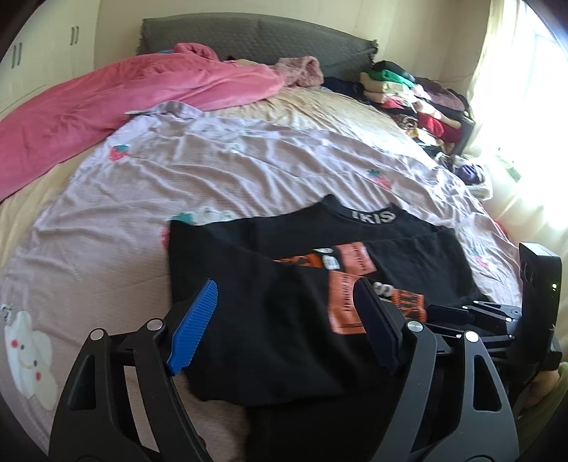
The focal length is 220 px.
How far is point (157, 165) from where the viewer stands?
0.330 m

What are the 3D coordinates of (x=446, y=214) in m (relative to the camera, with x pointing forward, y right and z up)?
(0.409, 0.381, 0.029)

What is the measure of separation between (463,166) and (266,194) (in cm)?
165.4

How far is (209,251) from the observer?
0.681 feet

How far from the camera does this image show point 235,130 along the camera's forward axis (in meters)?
0.474

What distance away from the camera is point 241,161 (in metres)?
0.362

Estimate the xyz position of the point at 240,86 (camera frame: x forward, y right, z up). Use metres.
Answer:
(0.715, -0.167, 0.548)

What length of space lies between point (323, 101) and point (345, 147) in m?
0.715

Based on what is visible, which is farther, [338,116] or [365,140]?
[338,116]

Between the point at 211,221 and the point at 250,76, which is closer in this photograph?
the point at 211,221

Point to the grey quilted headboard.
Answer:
(255,43)

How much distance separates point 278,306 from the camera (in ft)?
0.606

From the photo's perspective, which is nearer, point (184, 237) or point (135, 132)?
point (184, 237)

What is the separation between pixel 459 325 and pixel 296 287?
0.195 meters

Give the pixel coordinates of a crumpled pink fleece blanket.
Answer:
(106, 103)

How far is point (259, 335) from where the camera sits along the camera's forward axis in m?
0.165

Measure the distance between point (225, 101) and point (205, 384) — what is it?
0.807 meters

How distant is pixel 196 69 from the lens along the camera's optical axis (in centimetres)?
63.0

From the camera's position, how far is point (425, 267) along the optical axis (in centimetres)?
27.2
